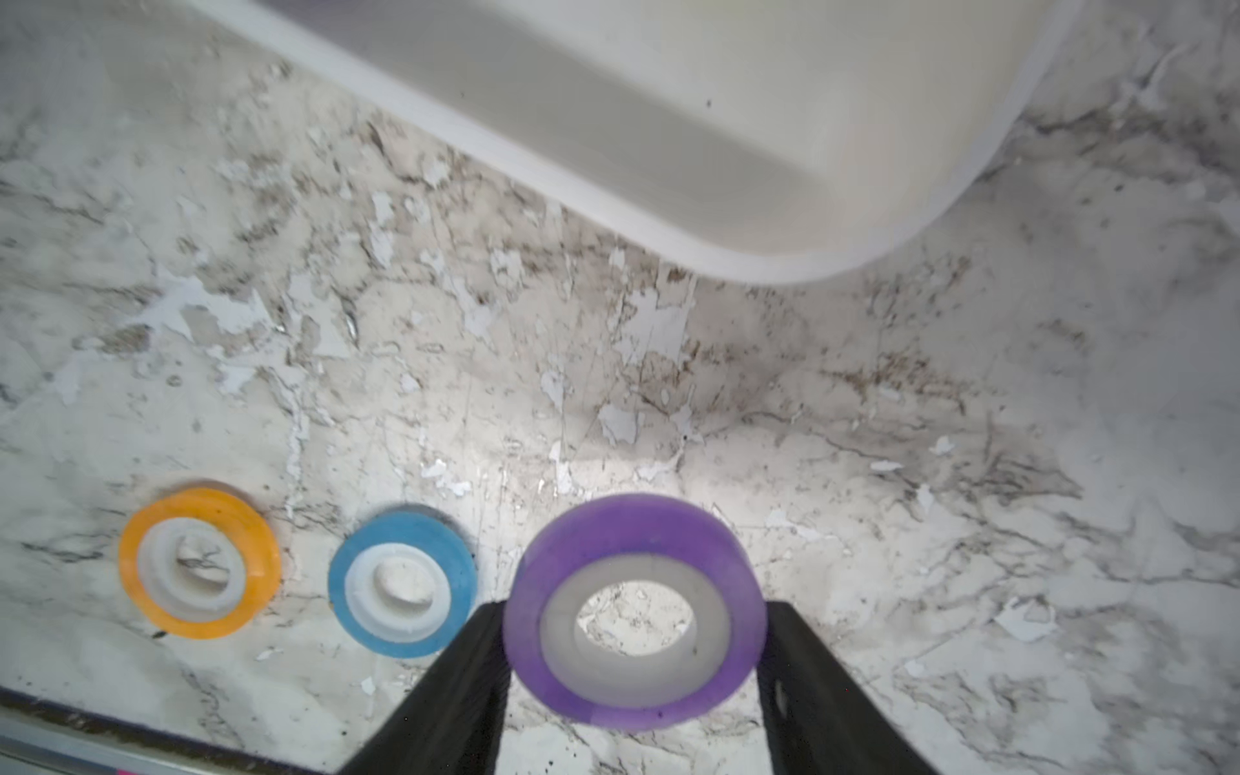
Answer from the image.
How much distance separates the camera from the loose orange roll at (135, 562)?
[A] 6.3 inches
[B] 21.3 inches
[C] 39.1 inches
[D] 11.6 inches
A
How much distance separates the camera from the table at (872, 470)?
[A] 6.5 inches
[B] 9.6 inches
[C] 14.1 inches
A
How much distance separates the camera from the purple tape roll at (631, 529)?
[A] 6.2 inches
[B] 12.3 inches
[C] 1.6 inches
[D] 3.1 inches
D
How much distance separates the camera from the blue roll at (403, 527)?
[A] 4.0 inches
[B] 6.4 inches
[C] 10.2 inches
B
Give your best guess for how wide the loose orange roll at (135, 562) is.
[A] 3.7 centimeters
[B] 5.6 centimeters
B
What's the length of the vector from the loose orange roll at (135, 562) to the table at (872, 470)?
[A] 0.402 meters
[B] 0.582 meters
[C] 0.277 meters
C
